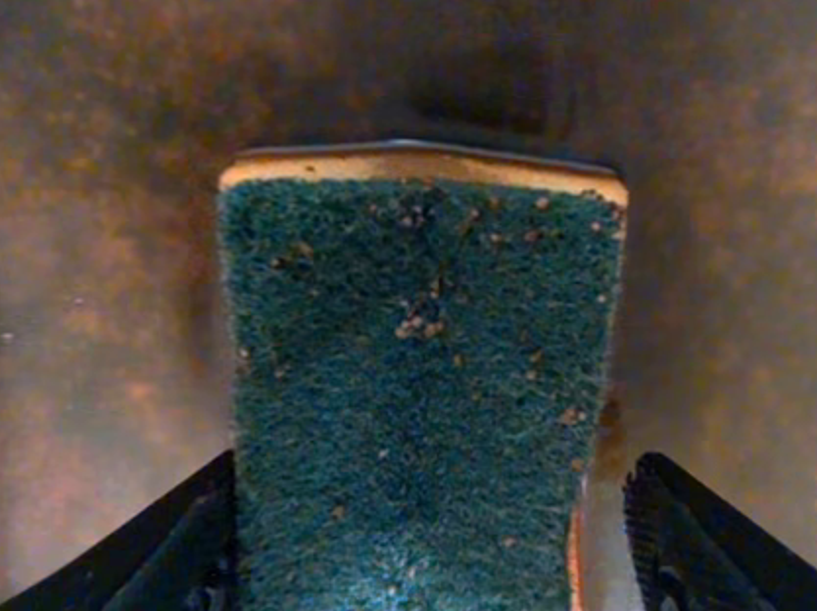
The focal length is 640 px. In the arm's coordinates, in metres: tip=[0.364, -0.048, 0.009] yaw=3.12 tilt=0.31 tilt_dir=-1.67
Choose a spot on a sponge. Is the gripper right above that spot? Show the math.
Sponge: at (422, 359)
Going straight down, the gripper lands at: (438, 486)
Offset right in the image ≈ -0.003 m
Offset up in the image ≈ 0.025 m
Image right, in the arm's axes = (cos(yaw), sin(yaw)) = (cos(3.12), sin(3.12)) = (-1.000, 0.022)
Image up, in the arm's axes = (-sin(yaw), cos(yaw)) = (-0.022, -1.000)
Move = offset right * image right + offset up * image up = -0.003 * (-1.000, 0.022) + 0.025 * (-0.022, -1.000) = (0.002, -0.025) m
Goal = tip + move = (0.364, -0.048) + (0.002, -0.025) = (0.366, -0.073) m
Length of the move = sqrt(0.002^2 + (-0.025)^2) = 0.025 m
Lined up (within 0.02 m)? 0.025 >= 0.02, so no
